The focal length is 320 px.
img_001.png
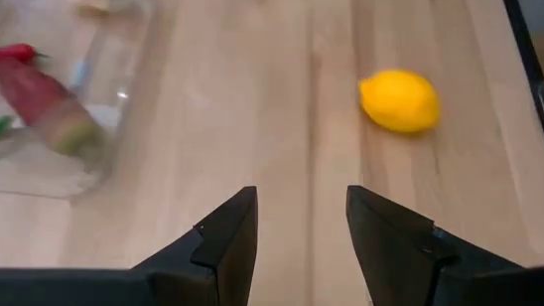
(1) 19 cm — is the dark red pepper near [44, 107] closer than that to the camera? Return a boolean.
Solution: false
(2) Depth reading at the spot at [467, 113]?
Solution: roughly 32 cm
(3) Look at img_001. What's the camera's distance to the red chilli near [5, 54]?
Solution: roughly 28 cm
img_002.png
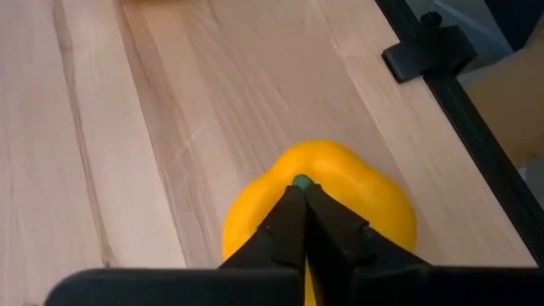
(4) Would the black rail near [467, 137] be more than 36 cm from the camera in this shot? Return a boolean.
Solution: false
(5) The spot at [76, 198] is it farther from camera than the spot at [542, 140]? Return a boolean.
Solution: false
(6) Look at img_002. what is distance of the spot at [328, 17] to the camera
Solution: roughly 24 cm
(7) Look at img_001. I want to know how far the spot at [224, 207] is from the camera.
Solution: roughly 9 cm
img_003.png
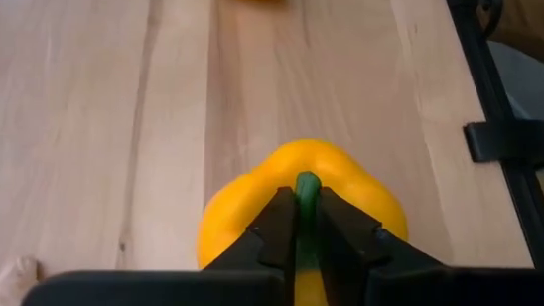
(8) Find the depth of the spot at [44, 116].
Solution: roughly 21 cm
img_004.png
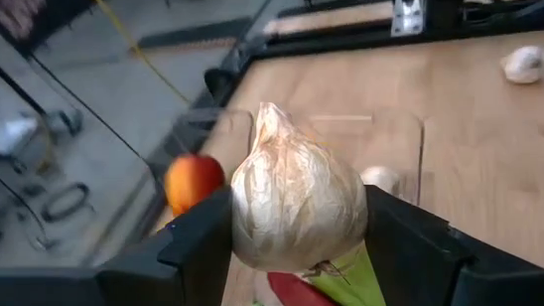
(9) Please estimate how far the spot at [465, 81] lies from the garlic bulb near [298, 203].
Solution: roughly 48 cm
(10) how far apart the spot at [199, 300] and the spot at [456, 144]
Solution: roughly 40 cm
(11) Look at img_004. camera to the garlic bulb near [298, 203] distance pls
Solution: roughly 10 cm
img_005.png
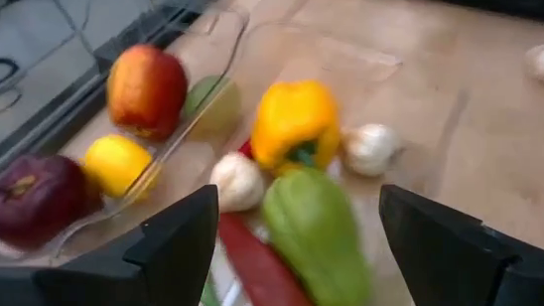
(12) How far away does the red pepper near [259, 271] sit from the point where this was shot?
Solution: roughly 22 cm
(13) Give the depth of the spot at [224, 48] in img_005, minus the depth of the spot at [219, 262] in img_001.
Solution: 36 cm
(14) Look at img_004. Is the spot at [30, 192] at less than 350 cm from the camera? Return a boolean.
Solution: true
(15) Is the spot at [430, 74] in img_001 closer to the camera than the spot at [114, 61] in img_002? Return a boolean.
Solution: false
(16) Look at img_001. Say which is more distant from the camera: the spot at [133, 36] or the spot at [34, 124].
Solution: the spot at [133, 36]
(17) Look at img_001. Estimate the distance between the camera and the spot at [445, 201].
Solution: roughly 28 cm
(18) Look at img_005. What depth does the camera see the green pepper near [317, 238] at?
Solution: roughly 21 cm
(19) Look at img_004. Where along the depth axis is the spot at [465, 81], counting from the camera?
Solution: roughly 47 cm
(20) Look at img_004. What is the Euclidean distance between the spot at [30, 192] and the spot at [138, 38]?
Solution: roughly 224 cm
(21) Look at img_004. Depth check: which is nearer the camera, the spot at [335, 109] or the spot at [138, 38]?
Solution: the spot at [335, 109]
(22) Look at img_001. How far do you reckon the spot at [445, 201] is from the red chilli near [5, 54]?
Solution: roughly 41 cm
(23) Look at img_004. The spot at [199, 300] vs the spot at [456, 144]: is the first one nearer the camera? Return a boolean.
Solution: true
